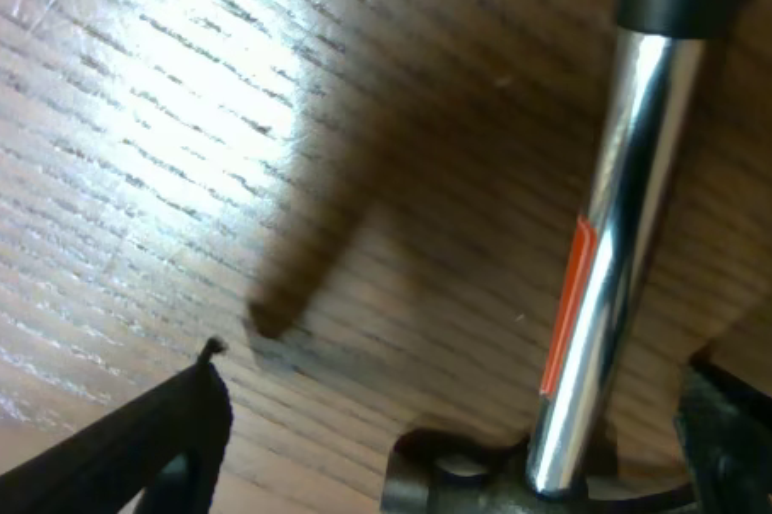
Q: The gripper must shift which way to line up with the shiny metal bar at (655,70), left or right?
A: right
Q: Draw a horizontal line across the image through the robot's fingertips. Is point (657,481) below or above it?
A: below
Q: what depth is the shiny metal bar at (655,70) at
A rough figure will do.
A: around 61mm
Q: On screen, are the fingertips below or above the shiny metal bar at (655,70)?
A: below
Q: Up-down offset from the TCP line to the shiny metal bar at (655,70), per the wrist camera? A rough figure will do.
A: 59mm up
